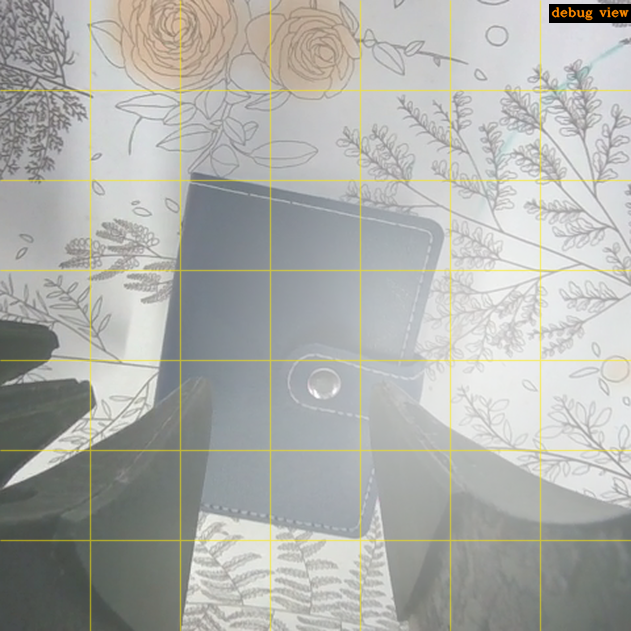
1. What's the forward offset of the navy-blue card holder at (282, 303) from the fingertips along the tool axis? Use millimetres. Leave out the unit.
29
